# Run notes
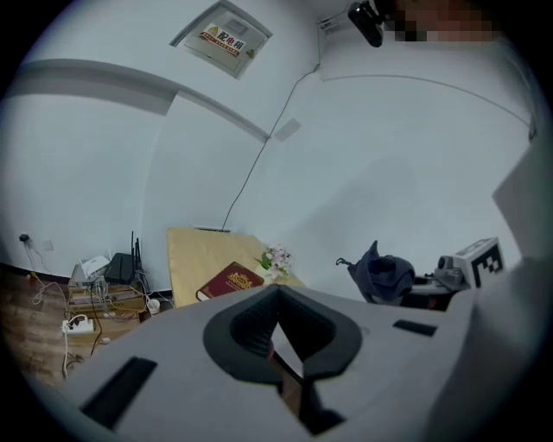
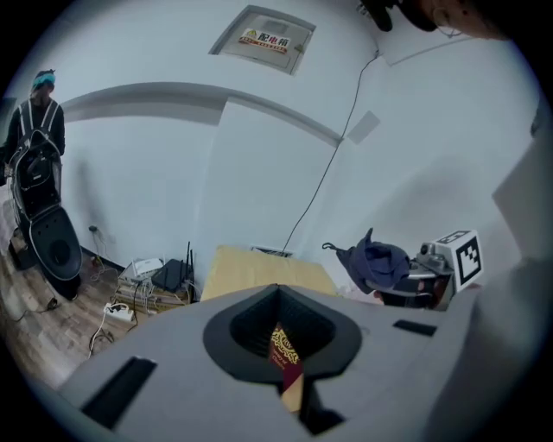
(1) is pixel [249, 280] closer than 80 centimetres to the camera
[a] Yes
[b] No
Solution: [a] Yes
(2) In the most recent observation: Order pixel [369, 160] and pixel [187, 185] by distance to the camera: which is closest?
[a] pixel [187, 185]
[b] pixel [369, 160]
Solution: [b] pixel [369, 160]
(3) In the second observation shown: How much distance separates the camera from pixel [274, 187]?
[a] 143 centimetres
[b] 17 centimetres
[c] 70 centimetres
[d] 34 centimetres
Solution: [c] 70 centimetres
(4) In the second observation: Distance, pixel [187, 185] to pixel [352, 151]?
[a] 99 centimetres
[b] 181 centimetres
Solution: [a] 99 centimetres
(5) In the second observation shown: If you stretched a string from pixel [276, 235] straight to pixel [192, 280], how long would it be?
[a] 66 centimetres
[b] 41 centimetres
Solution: [a] 66 centimetres
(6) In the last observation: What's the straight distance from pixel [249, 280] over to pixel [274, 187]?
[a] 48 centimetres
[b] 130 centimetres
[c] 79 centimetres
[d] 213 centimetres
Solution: [a] 48 centimetres
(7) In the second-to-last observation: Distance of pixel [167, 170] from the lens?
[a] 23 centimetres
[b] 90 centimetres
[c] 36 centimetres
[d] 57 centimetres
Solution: [d] 57 centimetres
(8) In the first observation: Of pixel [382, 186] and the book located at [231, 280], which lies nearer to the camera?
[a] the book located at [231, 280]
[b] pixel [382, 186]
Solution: [a] the book located at [231, 280]
